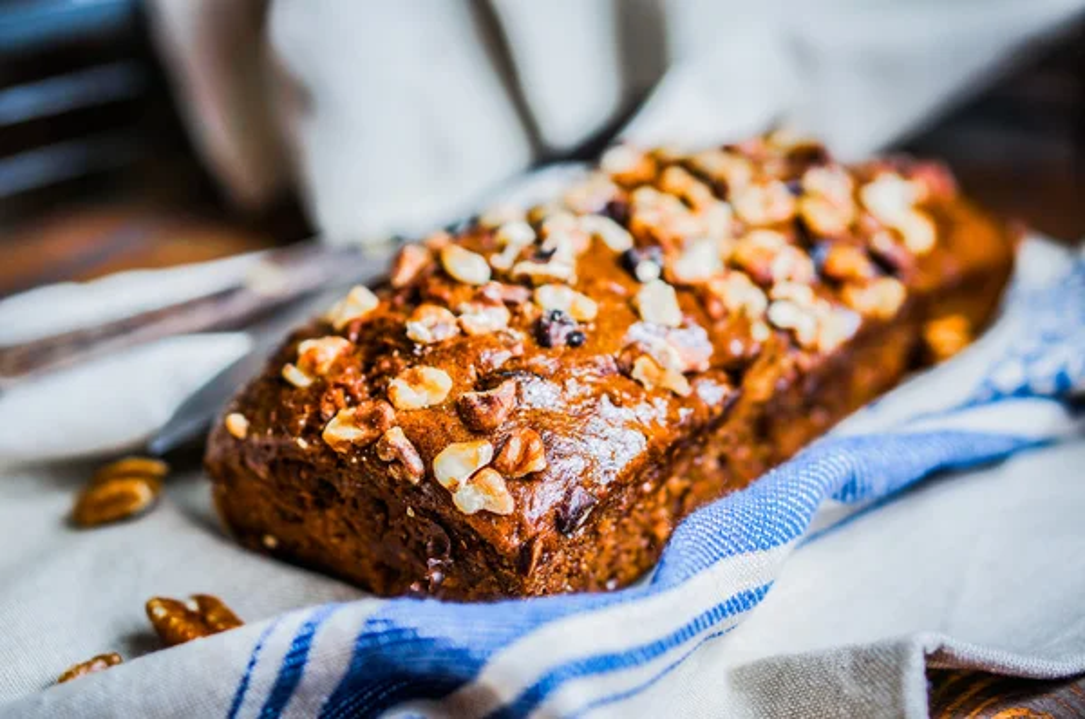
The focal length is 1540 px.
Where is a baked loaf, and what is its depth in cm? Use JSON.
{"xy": [597, 367], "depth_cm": 36.8}
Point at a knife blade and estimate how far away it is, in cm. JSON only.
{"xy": [248, 364], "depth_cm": 42.7}
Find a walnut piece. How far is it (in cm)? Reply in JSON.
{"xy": [188, 618], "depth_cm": 35.5}
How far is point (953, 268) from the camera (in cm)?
44.2
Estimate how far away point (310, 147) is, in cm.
52.7
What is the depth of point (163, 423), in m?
0.42
